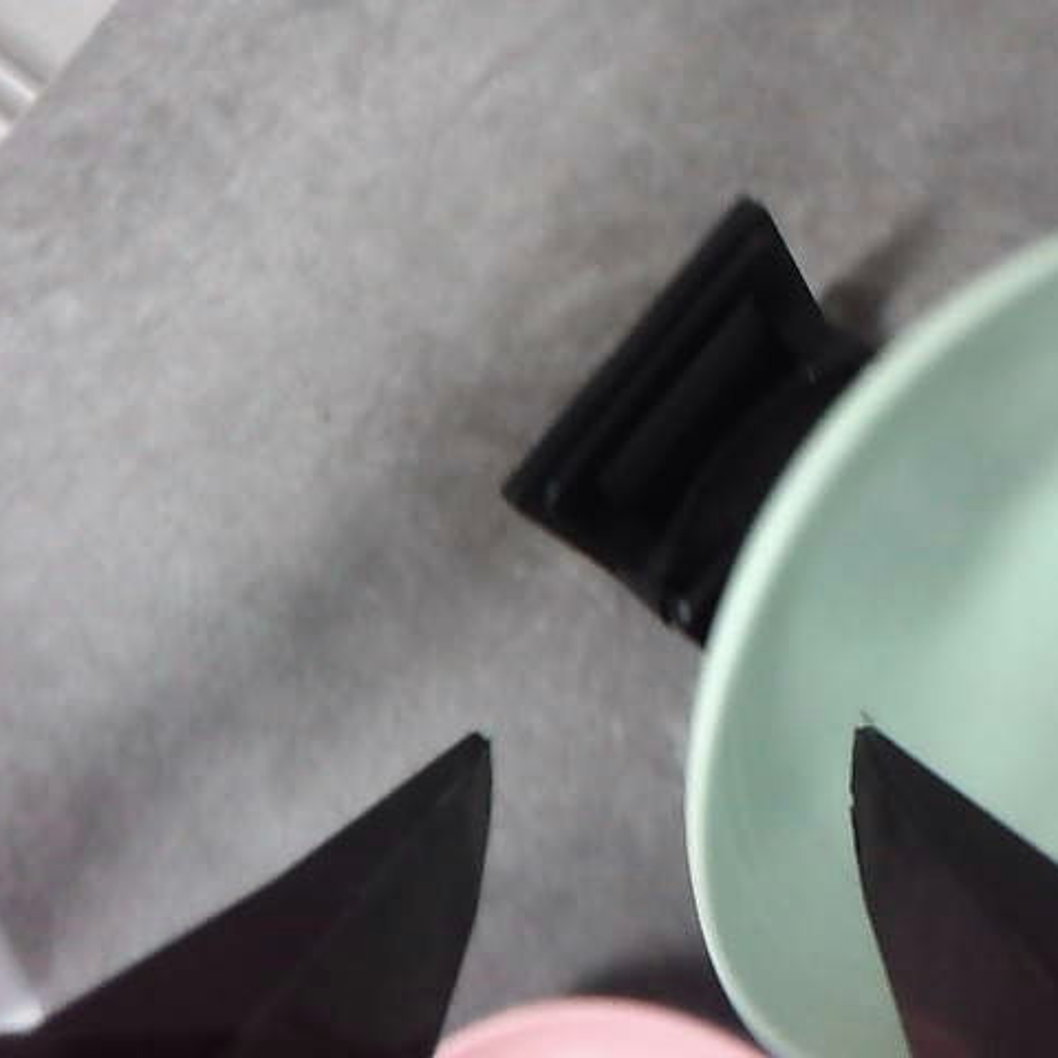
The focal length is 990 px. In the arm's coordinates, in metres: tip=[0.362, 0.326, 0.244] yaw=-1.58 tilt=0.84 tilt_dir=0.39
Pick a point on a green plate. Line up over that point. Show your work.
Green plate: at (1052, 552)
Where the gripper would land: (934, 867)
Gap right in the image ≈ 0.046 m
Gap up in the image ≈ 0.064 m
Image right, in the arm's axes = (cos(yaw), sin(yaw)) = (cos(-1.58), sin(-1.58)) = (-0.009, -1.000)
Image up, in the arm's axes = (-sin(yaw), cos(yaw)) = (1.000, -0.009)
Move = gap right × image right + gap up × image up = 0.046 × (-0.009, -1.000) + 0.064 × (1.000, -0.009) = (0.064, -0.047) m
Target = tip + move = (0.362, 0.326) + (0.064, -0.047) = (0.426, 0.279) m
Length of the move = √(0.064² + (-0.047)²) = 0.079 m
Lined up already (within 0.02 m)? 0.079 ≥ 0.02, so no
